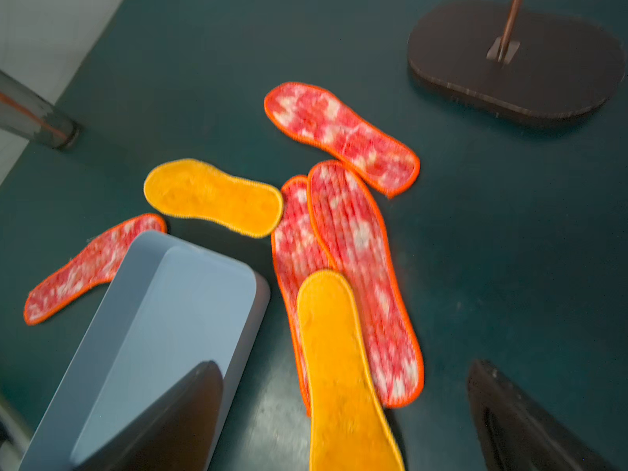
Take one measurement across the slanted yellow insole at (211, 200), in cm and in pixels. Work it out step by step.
Physical size ≈ 6.6 cm
Opposite edges: (207, 219), (220, 170)
Apparent size = sqrt((220 - 207)^2 + (219 - 170)^2) = 51 px
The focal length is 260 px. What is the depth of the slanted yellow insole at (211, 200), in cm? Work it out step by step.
Depth = focal length * physical size / apparent size = 260 * 6.6 / 51 = 33.6 cm
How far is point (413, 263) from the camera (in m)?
0.27
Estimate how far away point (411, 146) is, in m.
0.31
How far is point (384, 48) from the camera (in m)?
0.38
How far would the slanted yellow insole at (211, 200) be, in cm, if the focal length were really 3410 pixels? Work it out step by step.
Depth = focal length * physical size / apparent size = 3410 * 6.6 / 51 = 441.3 cm
